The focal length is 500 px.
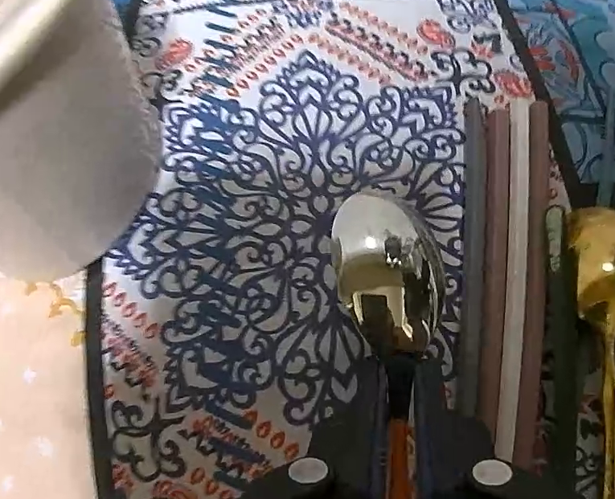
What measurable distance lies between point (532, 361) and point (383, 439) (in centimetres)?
7.9

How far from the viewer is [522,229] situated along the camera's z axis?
15.6cm

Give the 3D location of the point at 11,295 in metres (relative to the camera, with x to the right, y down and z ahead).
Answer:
(-0.108, 0.016, 0.155)

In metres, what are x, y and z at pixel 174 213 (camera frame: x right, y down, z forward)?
(-0.046, -0.012, 0.163)

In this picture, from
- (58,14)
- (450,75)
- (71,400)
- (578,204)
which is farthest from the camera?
(450,75)

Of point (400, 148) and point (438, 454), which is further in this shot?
point (400, 148)

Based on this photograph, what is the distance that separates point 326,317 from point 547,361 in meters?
0.072

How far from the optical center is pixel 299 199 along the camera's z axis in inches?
6.48

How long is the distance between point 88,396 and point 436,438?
110mm

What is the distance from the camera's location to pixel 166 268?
157mm

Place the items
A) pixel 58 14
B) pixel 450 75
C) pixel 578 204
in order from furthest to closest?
pixel 450 75 > pixel 578 204 > pixel 58 14

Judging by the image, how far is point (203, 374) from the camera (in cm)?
14.4

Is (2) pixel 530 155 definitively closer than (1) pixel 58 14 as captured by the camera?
No

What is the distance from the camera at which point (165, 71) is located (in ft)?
0.613

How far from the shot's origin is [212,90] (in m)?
0.182

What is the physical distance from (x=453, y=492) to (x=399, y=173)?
0.373 feet

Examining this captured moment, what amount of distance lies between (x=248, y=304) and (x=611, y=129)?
16.0 centimetres

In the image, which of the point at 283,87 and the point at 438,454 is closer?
the point at 438,454

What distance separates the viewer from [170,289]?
0.507ft

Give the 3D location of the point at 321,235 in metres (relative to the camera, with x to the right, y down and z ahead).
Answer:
(0.004, -0.005, 0.160)

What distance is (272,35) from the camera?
19.2cm

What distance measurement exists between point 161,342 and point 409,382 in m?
0.080

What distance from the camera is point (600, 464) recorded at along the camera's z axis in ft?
0.416
